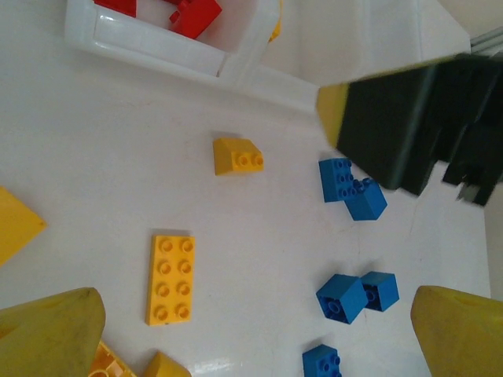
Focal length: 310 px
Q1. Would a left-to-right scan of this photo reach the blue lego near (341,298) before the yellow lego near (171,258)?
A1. No

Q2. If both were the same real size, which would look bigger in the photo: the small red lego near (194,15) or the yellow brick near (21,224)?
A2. The yellow brick

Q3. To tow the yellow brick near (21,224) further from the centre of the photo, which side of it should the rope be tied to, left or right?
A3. Left

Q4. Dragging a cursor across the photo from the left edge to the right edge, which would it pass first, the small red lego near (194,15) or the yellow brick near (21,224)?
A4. The yellow brick

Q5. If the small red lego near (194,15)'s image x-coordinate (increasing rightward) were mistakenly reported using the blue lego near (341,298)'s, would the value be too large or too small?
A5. Too large

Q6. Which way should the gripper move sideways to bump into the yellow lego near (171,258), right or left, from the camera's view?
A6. Left

